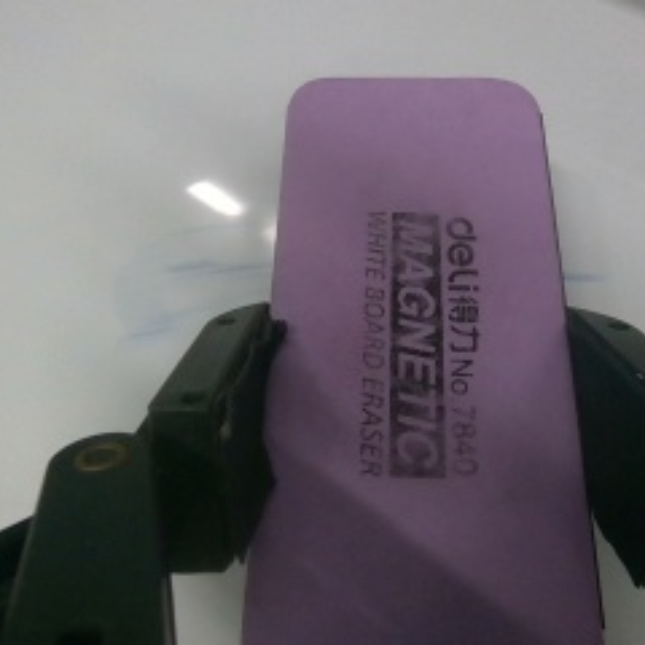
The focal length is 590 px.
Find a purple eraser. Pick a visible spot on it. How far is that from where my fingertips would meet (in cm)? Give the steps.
Where the fingertips would meet: at (402, 356), depth ≈ 11.2 cm
Purple eraser: at (423, 544), depth ≈ 7.8 cm
Ahead = object depth - fingertip depth = 7.8 - 11.2 = -3.4 cm
Right of the fingertips ≈ 0.0 cm
Down from the fingertips ≈ 2.3 cm
Straight-line distance = √(ahead² + right² + down²) = √((-3.4)² + 0.0² + 2.3²) = 4.1 cm
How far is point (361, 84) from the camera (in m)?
0.102
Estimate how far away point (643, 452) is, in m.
0.070
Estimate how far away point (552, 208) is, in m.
0.094
